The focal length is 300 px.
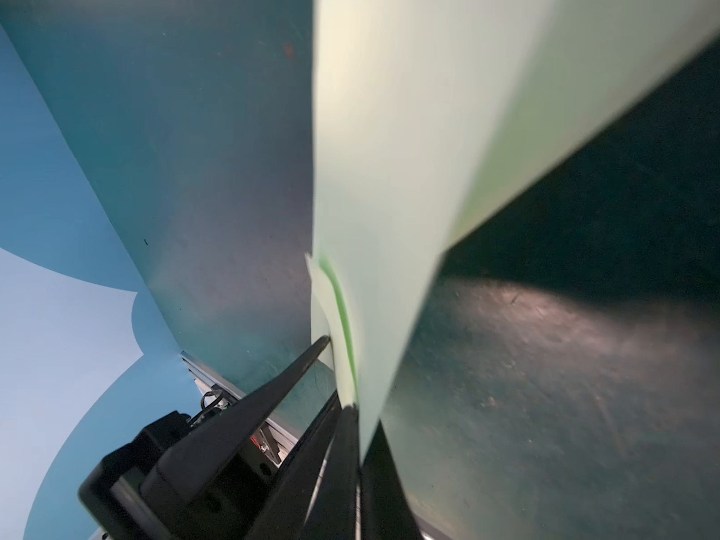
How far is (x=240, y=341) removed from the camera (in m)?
0.329

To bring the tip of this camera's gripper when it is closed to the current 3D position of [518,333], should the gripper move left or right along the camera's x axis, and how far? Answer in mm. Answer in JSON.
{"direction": "right", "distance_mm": 58}

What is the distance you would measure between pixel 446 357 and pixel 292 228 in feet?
0.325

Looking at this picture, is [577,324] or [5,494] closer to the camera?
[577,324]

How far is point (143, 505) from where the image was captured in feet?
0.373

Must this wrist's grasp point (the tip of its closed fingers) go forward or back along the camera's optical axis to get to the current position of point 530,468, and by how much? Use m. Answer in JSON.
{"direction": "forward", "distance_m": 0.034}

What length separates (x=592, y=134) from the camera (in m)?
0.070

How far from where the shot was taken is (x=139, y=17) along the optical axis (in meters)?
0.170

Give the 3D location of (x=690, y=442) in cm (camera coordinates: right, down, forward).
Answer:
(8.9, 4.4, 8.8)

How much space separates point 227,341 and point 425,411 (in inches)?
11.12

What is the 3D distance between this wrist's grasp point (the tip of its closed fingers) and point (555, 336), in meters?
0.070

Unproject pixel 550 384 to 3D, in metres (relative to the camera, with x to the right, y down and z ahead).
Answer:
(0.064, 0.036, 0.107)

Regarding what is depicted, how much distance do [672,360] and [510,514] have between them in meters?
0.115

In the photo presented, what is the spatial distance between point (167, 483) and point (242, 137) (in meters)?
0.149

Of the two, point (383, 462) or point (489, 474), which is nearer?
point (383, 462)

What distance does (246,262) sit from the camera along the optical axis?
22.5 centimetres

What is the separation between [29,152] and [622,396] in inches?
32.45

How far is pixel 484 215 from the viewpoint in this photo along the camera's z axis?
93mm

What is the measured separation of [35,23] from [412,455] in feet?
1.911

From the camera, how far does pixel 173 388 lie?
0.696 meters

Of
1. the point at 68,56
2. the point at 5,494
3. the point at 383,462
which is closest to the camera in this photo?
the point at 383,462

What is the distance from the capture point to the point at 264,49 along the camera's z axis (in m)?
0.119

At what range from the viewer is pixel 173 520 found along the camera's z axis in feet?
0.378

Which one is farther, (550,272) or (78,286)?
(78,286)

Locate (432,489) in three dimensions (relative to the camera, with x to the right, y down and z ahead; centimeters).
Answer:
(4.4, 12.5, 19.4)

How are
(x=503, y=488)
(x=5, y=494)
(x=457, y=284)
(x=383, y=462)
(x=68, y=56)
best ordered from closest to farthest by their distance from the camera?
(x=383, y=462), (x=457, y=284), (x=503, y=488), (x=68, y=56), (x=5, y=494)

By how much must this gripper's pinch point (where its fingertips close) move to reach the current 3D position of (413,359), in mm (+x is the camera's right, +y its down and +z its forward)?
(30, -5, 52)
